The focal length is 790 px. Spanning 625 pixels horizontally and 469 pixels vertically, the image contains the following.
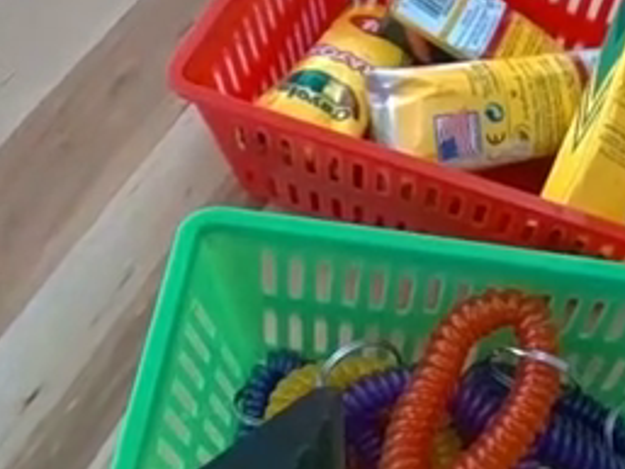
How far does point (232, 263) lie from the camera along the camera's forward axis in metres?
0.200

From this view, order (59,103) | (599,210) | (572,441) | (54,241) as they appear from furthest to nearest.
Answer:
(59,103) → (54,241) → (599,210) → (572,441)

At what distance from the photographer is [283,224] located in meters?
0.192

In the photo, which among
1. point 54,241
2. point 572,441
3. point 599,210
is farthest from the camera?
point 54,241

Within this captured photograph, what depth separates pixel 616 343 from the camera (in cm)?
20.1

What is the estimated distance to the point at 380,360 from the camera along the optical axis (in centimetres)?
19.7

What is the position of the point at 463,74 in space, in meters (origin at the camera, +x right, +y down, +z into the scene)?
(0.044, -0.046, 0.226)

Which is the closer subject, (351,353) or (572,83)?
(351,353)

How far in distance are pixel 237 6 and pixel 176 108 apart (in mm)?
57

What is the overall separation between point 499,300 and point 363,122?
0.070m

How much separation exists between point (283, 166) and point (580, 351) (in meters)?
0.099

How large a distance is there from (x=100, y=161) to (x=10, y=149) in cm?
2.9

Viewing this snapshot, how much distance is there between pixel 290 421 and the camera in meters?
0.093

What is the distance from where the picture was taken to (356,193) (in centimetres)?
23.0

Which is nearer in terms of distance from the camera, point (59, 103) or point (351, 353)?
point (351, 353)

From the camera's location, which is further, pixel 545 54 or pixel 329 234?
pixel 545 54

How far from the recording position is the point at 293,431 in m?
0.089

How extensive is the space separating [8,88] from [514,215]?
0.182m

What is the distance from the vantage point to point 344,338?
218mm

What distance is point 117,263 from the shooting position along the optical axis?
0.250 meters

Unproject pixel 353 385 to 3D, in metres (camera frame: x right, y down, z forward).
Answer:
(0.011, 0.037, 0.193)

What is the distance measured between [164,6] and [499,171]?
15.0 centimetres

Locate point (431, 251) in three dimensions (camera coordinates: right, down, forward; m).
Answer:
(0.029, 0.004, 0.188)
